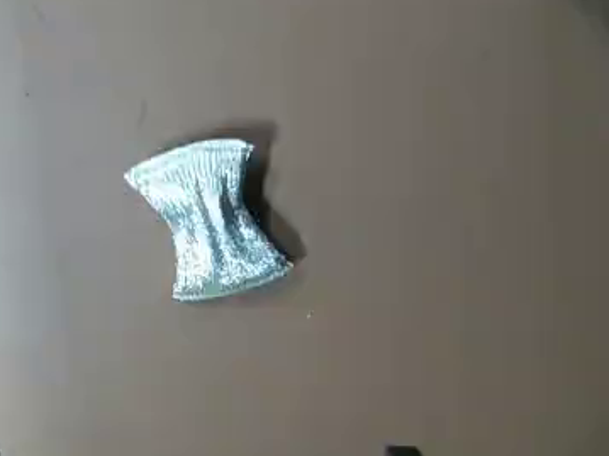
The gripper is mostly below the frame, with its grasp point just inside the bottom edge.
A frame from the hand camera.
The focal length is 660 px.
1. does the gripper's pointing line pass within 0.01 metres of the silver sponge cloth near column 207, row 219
no
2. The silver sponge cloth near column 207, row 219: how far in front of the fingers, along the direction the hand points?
Something like 32.5 centimetres.
